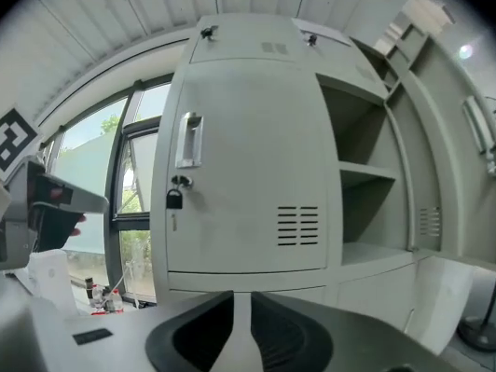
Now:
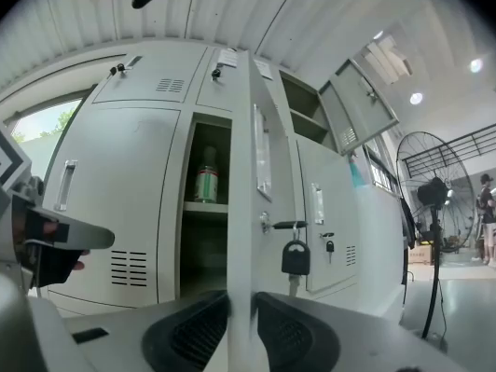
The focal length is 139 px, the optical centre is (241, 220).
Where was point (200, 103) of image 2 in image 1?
[314, 65]
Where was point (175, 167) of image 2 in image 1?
[324, 122]
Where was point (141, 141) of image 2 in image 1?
[278, 95]
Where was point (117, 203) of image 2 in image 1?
[276, 155]
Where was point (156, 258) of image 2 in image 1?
[327, 212]
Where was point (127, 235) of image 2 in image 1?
[295, 188]
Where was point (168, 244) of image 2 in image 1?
[336, 197]
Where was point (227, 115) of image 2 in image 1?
[340, 78]
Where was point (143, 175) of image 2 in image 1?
[296, 127]
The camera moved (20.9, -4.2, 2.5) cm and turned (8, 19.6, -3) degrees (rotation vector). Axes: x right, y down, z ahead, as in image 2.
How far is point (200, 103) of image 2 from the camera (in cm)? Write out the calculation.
In image 1: (314, 65)
Lens distortion: too large to triangulate
Depth by eye ≈ 28.3 cm
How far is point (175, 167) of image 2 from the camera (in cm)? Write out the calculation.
In image 1: (324, 122)
Lens distortion: too large to triangulate
Depth by eye ≈ 24.7 cm
